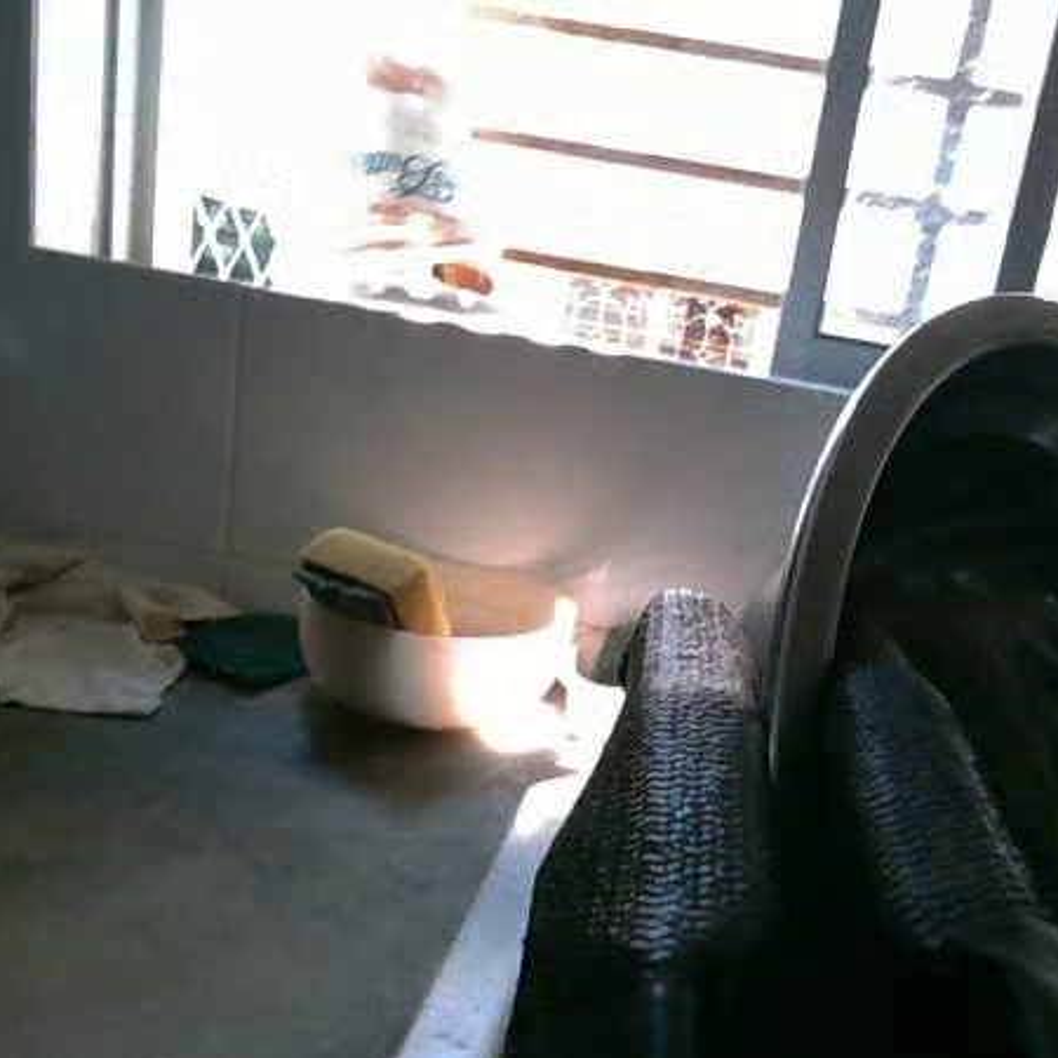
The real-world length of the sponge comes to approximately 2.8 inches.
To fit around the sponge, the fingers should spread 1.5 inches.
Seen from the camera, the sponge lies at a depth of 17.0 inches.
